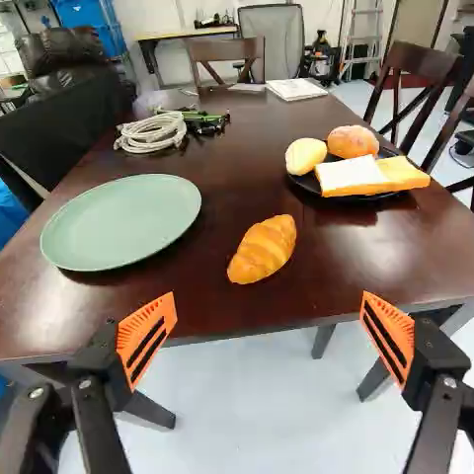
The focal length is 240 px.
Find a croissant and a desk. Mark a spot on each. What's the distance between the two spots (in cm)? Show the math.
Croissant: at (264, 249), depth ≈ 30.1 cm
Desk: at (365, 253), depth ≈ 34.1 cm
Offset across the image ≈ 14.6 cm
Depth offset = 34.1 − 30.1 = 4.0 cm
Distance = √(offset across the image² + depth offset²) = √(14.6² + 4.0²) = 15.1 cm
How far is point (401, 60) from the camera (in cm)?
83.2
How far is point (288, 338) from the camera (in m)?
0.962
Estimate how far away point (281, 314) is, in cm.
27.9
